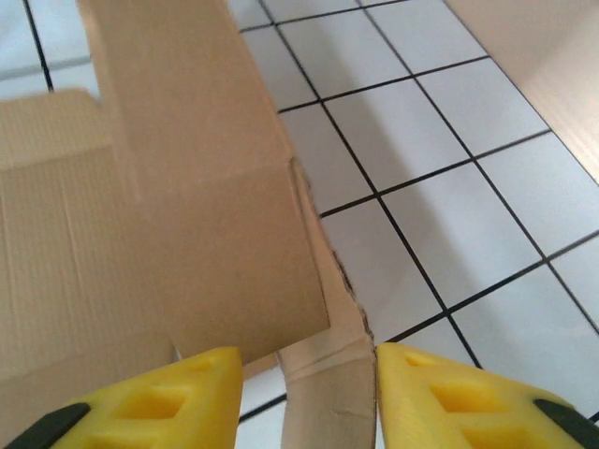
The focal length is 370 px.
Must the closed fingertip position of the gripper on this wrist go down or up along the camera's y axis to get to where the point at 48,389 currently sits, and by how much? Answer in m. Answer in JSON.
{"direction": "down", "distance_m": 0.056}

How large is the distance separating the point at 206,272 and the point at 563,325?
0.276 metres

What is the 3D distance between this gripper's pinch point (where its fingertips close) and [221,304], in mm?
31

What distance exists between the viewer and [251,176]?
0.334 ft

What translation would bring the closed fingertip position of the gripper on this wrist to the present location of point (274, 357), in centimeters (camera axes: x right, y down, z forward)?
(-1.7, 4.5, 13.4)

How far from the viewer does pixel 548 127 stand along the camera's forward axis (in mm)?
347

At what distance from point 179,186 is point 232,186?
0.014 meters

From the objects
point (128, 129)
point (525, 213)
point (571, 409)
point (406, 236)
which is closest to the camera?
point (571, 409)

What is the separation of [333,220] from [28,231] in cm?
20.5

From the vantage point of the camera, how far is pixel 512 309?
26.4cm

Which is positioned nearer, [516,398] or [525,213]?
[516,398]

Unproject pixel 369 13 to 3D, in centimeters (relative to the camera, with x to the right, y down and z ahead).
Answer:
(7.2, -22.2, 37.8)

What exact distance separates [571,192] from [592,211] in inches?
0.91

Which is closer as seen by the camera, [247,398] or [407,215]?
[247,398]

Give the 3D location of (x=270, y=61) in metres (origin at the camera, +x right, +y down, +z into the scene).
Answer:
(-0.025, -0.150, 0.331)

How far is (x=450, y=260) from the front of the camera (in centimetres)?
27.4

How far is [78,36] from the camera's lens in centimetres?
31.2

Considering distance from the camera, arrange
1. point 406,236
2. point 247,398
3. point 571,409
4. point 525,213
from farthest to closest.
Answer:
point 525,213
point 406,236
point 247,398
point 571,409

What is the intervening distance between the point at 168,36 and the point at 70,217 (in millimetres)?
177

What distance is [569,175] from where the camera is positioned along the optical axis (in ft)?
1.066

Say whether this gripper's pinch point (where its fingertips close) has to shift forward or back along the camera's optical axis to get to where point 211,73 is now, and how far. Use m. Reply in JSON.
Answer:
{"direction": "forward", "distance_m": 0.022}

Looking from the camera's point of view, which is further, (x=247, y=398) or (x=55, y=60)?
(x=55, y=60)

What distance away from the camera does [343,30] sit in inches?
14.26

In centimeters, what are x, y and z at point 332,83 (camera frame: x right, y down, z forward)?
(3.0, -13.0, 33.1)

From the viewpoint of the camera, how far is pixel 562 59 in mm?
318

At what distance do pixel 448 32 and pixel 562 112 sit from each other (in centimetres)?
14.0

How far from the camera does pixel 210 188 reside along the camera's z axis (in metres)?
0.100
